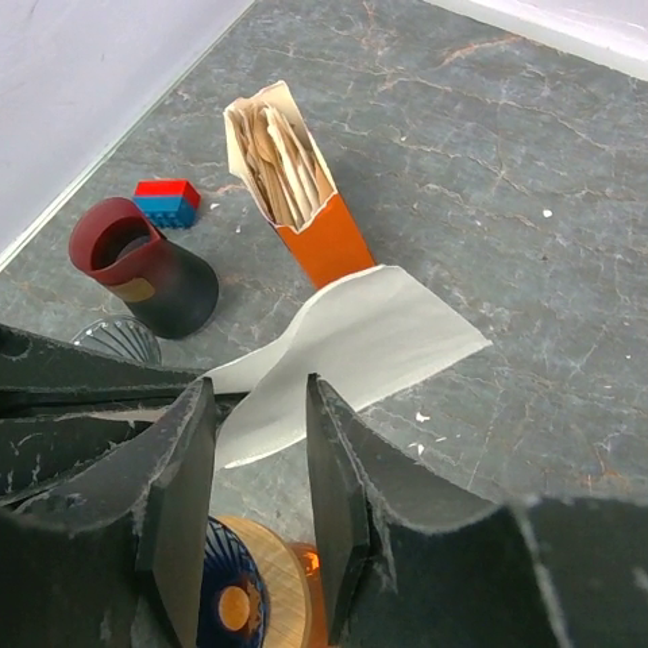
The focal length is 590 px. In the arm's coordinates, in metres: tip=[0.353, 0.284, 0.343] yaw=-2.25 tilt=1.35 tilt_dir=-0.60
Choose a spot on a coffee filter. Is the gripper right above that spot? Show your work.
Coffee filter: at (346, 339)
Going straight down, the gripper lands at: (421, 529)
Gap right in the image ~ 0.020 m (measured parallel to the ground, though from here the point appears left of the landing spot)
Gap up in the image ~ 0.017 m
Image right, in the arm's axes = (cos(yaw), sin(yaw)) = (cos(-2.25), sin(-2.25)) = (-0.628, -0.778)
Image up, in the arm's axes = (-sin(yaw), cos(yaw)) = (0.778, -0.628)
Move = gap right * image right + gap up * image up = 0.020 * (-0.628, -0.778) + 0.017 * (0.778, -0.628) = (0.001, -0.026) m
Target = tip + move = (0.353, 0.284) + (0.001, -0.026) = (0.354, 0.258) m
Length of the move = sqrt(0.001**2 + (-0.026)**2) = 0.026 m
Lined up (within 0.02 m)? 0.026 >= 0.02, so no
